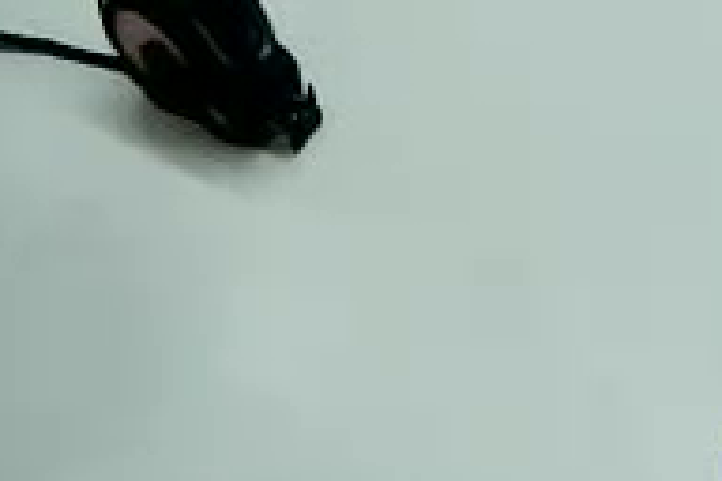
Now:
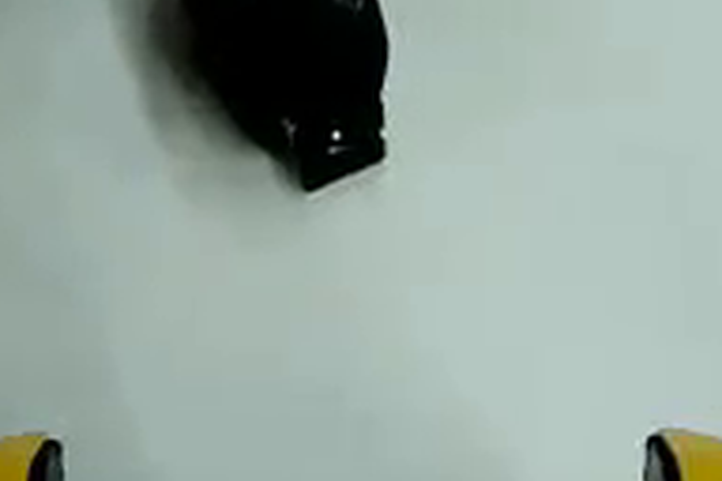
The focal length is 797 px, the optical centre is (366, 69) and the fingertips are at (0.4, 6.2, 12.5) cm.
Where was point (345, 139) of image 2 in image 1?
[300, 116]
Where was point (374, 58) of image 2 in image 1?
[293, 71]
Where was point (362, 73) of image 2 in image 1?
[291, 81]
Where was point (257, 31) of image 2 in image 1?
[234, 78]
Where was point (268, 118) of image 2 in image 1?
[259, 126]
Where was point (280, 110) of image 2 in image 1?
[264, 118]
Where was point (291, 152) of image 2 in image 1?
[280, 135]
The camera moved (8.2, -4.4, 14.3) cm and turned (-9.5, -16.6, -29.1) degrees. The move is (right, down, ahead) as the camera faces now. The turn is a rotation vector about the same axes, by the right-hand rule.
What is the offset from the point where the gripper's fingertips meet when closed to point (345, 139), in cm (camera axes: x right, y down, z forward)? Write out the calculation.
Match in image 1: (300, 116)
Lens distortion: small
Corrected for the turn = (300, 116) rotated by (9.5, 16.6, 29.1) degrees = (543, 8)
Disparity in x = 543 − 345 = 198 px
Pixels from centre = 543 − 366 = 177 px
Depth = (focal length × move right − pixels from centre × move ahead) / disparity = (797 × 8.2 − 177 × 14.3) / 198 = (6535.4 − 2531.1) / 198 = 4004.3 / 198 = 20.2 cm
Right of the camera = (x − centre x) × depth / focal length = (345 − 366) × 20.2 / 797 = -0.5 cm
Down from the camera = (y − centre y) × depth / focal length = (139 − 69) × 20.2 / 797 = 1.8 cm
Offset = (right, down, depth) − fingertips = (-0.5, 1.8, 20.2) − (0.4, 6.2, 12.5) = (-0.9, -4.4, 7.7) cm
Between the fingers? no
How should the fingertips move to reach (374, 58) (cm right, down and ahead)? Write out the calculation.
Match in image 1: (293, 71)
Lens distortion: small
Corrected for the turn = (293, 71) rotated by (9.5, 16.6, 29.1) degrees = (560, -37)
Disparity in x = 560 − 374 = 186 px
Pixels from centre = 560 − 366 = 194 px
Depth = (focal length × move right − pixels from centre × move ahead) / disparity = (797 × 8.2 − 194 × 14.3) / 186 = (6535.4 − 2774.2) / 186 = 3761.2 / 186 = 20.2 cm
Right of the camera = (x − centre x) × depth / focal length = (374 − 366) × 20.2 / 797 = 0.2 cm
Down from the camera = (y − centre y) × depth / focal length = (58 − 69) × 20.2 / 797 = -0.3 cm
Offset = (right, down, depth) − fingertips = (0.2, -0.3, 20.2) − (0.4, 6.2, 12.5) = (-0.2, -6.5, 7.7) cm
Between the fingers? no
